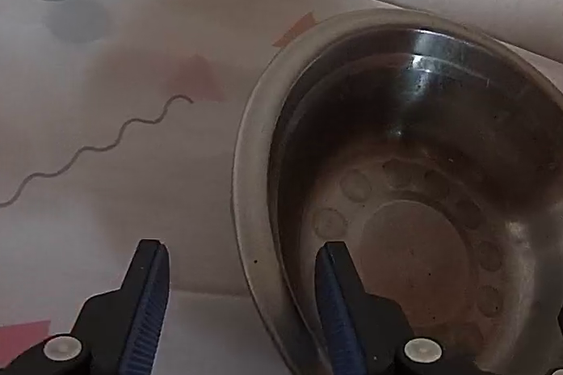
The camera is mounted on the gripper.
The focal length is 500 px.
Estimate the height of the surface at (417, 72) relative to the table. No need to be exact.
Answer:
Its height is 39 mm.
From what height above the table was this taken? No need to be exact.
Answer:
The camera is at 164 mm.
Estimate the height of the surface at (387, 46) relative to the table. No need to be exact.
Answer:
It's 46 mm up.
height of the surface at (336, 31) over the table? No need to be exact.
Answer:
Its height is 53 mm.
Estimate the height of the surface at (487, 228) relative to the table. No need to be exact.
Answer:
Its height is 0 mm.
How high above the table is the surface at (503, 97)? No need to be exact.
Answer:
It's 42 mm up.
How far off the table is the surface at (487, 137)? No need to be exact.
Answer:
It's 25 mm up.
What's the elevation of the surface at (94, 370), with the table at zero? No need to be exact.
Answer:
Its height is 77 mm.
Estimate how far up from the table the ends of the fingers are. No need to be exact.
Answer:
The tips are 40 mm up.
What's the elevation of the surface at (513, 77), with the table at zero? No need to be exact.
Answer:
It's 50 mm up.
